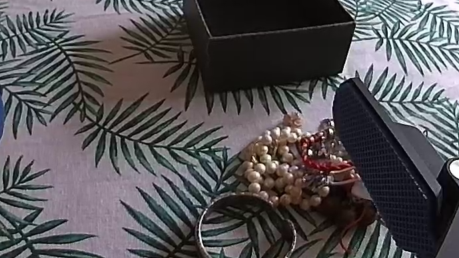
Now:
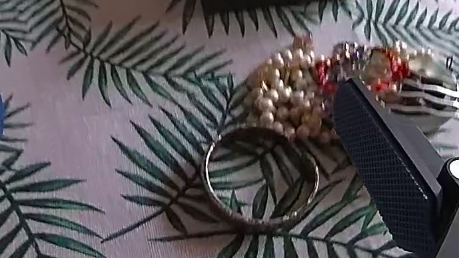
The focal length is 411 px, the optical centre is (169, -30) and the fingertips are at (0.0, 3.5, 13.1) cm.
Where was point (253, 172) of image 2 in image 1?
[240, 233]
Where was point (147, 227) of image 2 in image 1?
out of view
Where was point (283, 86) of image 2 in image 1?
[270, 160]
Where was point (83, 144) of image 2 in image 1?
[95, 205]
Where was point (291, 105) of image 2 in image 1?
[277, 176]
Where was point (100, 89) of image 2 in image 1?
[111, 159]
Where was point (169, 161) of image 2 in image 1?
[168, 221]
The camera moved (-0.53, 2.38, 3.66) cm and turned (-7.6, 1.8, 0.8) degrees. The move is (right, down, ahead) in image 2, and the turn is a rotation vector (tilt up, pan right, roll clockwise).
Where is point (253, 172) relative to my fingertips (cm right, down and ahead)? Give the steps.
Match in image 1: (240, 233)
Lens distortion: too large to triangulate
Depth: about 19.0 cm
Right of the camera: about 4.3 cm
Down from the camera: about 10.4 cm
Offset = (right, down, depth) - fingertips = (4.3, 10.4, 19.0) - (0.0, 3.5, 13.1) = (4.3, 6.9, 5.9) cm
Between the fingers? no
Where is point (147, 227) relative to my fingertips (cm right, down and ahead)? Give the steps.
Match in image 1: out of view, so can't triangulate
Depth: about 16.5 cm
Right of the camera: about -1.0 cm
Down from the camera: about 12.0 cm
Offset = (right, down, depth) - fingertips = (-1.0, 12.0, 16.5) - (0.0, 3.5, 13.1) = (-1.0, 8.5, 3.4) cm
Between the fingers? no
